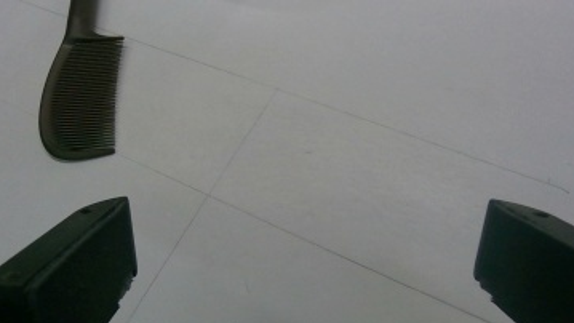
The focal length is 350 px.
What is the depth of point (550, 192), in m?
0.199
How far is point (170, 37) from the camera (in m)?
0.274
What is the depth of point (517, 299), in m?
0.081
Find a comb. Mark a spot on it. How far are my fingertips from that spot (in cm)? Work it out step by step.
Where the fingertips would meet: pixel (298, 211), depth: about 11.2 cm
Comb: pixel (77, 111), depth: about 23.9 cm
Forward = object depth - fingertip depth = 23.9 - 11.2 = 12.7 cm
Right of the fingertips: about -14.2 cm
Down from the fingertips: about -6.2 cm
Straight-line distance = sqrt(forward^2 + right^2 + down^2) = sqrt(12.7^2 + (-14.2)^2 + (-6.2)^2) = 20.0 cm
